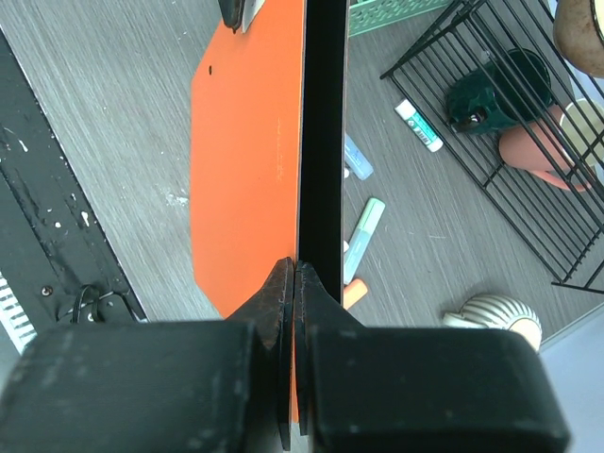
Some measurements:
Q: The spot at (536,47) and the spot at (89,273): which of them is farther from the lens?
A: spot at (536,47)
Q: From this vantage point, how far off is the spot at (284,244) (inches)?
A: 6.0
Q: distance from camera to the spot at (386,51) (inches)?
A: 19.2
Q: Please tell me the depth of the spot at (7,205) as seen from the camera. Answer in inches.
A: 15.0
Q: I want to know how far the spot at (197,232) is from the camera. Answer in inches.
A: 14.8
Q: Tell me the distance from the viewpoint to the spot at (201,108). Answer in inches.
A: 13.9
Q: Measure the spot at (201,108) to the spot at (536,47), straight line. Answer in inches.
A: 19.6
